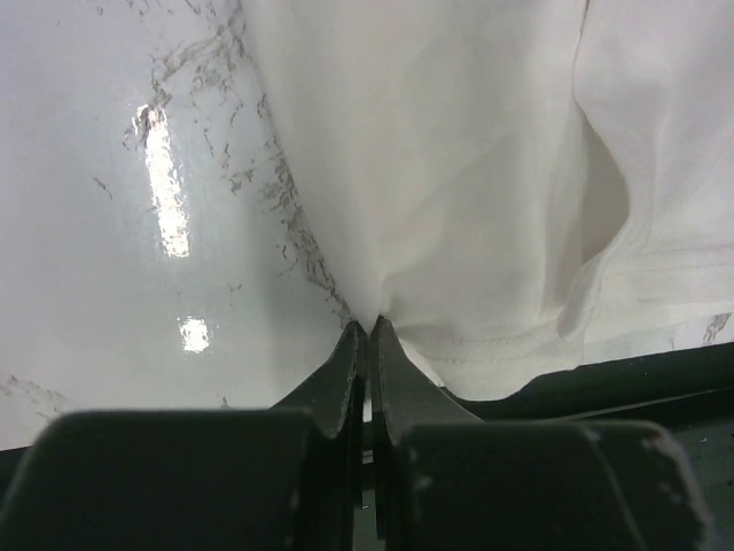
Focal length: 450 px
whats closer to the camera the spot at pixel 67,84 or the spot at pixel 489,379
The spot at pixel 67,84.
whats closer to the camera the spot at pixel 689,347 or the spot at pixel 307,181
The spot at pixel 307,181.
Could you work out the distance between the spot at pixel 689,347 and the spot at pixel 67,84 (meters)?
0.236 m.
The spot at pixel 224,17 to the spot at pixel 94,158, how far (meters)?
0.051 m.
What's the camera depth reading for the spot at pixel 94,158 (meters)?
0.120 m.
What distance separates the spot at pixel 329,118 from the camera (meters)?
0.127 m.
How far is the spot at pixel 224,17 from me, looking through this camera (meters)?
0.116 m.
